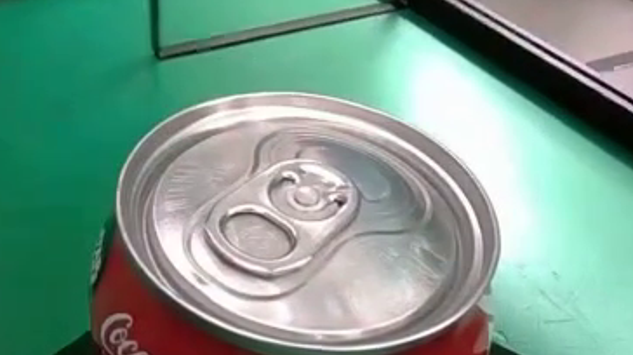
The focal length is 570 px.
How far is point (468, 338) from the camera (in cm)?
7.5
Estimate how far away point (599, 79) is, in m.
0.32
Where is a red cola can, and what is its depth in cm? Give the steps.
Location: (294, 267)
Edges: (94, 337), (487, 337)
Span in the image = 487 - 94 = 393 px
Real span ≈ 5.5 cm
Distance = focal length * real span / span in the image = 570 * 5.5 / 393 = 8.0 cm
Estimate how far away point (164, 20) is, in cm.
37.7
